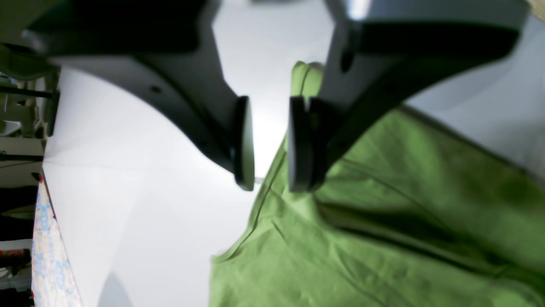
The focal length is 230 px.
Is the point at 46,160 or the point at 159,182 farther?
the point at 46,160

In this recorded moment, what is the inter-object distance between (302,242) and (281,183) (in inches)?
2.33

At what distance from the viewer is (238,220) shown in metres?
0.264

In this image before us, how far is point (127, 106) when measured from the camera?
0.424 metres

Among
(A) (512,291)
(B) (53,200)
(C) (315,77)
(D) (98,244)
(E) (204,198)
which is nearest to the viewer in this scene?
(A) (512,291)

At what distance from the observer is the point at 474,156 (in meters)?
0.148

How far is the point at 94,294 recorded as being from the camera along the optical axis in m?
0.498

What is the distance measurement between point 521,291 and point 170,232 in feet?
1.213

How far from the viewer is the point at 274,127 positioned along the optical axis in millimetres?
238

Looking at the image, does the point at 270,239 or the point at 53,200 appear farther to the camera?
the point at 53,200

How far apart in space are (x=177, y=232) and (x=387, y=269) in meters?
0.275

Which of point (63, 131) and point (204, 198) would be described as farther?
point (63, 131)

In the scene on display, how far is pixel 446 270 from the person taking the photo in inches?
5.92

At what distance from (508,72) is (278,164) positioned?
179 mm

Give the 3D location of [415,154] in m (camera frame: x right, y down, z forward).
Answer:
(0.102, 0.000, 0.165)

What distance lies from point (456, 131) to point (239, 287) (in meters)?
0.251

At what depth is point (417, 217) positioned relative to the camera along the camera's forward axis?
16.6 cm

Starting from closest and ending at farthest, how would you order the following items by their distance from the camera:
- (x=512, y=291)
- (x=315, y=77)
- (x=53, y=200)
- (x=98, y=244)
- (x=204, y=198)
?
(x=512, y=291), (x=315, y=77), (x=204, y=198), (x=98, y=244), (x=53, y=200)

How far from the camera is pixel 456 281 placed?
0.487 feet

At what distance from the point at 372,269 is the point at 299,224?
2.64 inches

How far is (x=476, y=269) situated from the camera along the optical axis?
141mm

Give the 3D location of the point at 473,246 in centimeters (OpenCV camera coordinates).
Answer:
(12.8, 5.9, 14.7)

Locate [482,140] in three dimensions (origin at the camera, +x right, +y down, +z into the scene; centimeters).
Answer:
(13.3, -0.9, 14.6)
